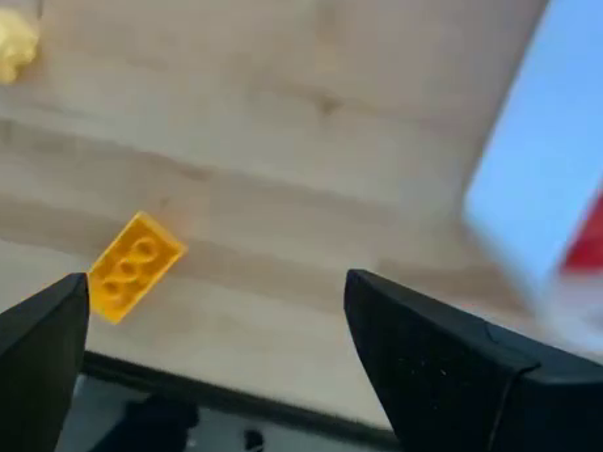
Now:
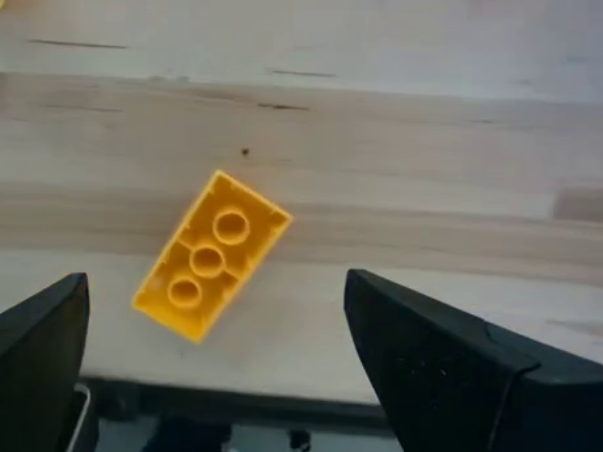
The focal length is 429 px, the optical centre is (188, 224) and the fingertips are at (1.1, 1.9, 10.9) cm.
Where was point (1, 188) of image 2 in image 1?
out of view
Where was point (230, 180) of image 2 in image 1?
[146, 220]
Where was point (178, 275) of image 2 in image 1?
[107, 277]
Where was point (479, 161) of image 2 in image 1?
[319, 231]
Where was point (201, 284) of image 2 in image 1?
[121, 286]
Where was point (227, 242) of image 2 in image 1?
[141, 260]
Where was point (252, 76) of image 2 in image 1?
[173, 152]
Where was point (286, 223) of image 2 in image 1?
[179, 254]
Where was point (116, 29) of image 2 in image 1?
[89, 105]
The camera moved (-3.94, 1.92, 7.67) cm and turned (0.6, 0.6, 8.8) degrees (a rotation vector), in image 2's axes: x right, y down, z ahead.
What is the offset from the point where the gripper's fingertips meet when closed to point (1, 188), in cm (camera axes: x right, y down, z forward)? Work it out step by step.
Same point in image 1: out of view, so can't triangulate
Estimated depth ≈ 18.2 cm
Right of the camera = (x − centre x) × depth / focal length = (1 − 188) × 18.2 / 429 = -7.9 cm
Down from the camera = (y − centre y) × depth / focal length = (188 − 224) × 18.2 / 429 = -1.5 cm
From the fingertips = (right, down, depth) − fingertips = (-7.9, -1.5, 18.2) − (1.1, 1.9, 10.9) = (-9.0, -3.4, 7.3) cm
Is that point where the fingertips would close? no
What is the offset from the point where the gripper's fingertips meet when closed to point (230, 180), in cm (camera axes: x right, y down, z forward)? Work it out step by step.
Same point in image 1: (146, 220)
Lens distortion: small
With the camera's turn undone = (146, 220) rotated by (-0.6, -0.6, -8.8) degrees = (142, 231)
Shift in x = 142 − 230 = -88 px
Pixels from centre = 142 − 188 = -46 px
Depth = (focal length × move right − pixels from centre × move ahead) / shift = (429 × (-3.94) − (-46) × 7.67) / (-88) = (-1690.26 − (-352.82)) / (-88) = -1337.44 / (-88) = 15.2 cm
Right of the camera = (x − centre x) × depth / focal length = (230 − 188) × 15.2 / 429 = 1.5 cm
Down from the camera = (y − centre y) × depth / focal length = (180 − 224) × 15.2 / 429 = -1.6 cm
From the fingertips = (right, down, depth) − fingertips = (1.5, -1.6, 15.2) − (1.1, 1.9, 10.9) = (0.4, -3.5, 4.3) cm
Is that point where the fingertips would close? no
